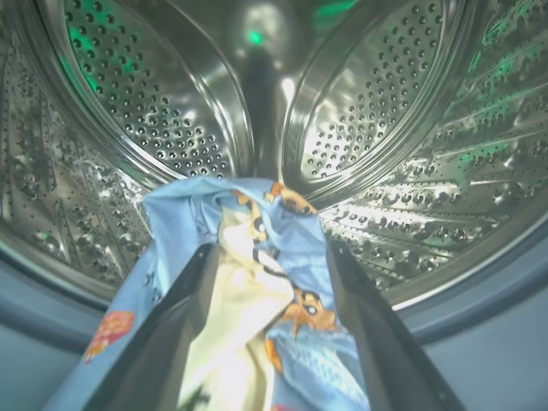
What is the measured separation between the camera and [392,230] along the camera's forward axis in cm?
35.1

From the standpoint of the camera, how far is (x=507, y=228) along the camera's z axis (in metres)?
0.173

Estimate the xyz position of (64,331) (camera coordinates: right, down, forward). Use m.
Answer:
(-0.103, 0.062, 0.136)

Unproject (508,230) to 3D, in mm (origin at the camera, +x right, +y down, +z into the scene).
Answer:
(150, 16, 171)

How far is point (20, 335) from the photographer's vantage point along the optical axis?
12.0 cm

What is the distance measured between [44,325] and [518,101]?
41.1cm

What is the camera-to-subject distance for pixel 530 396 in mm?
126

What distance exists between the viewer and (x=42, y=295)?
13.8cm

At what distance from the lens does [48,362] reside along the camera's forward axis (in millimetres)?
121

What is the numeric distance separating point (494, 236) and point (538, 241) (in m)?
0.028

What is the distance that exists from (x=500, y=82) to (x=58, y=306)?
417mm

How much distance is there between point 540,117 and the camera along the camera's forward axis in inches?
9.57

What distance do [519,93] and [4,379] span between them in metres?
0.424

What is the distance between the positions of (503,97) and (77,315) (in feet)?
1.330

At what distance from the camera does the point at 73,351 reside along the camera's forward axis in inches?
5.18

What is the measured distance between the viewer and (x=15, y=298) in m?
0.128

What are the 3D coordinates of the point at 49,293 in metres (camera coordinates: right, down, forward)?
(-0.115, 0.045, 0.141)

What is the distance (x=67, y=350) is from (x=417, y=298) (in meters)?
0.210
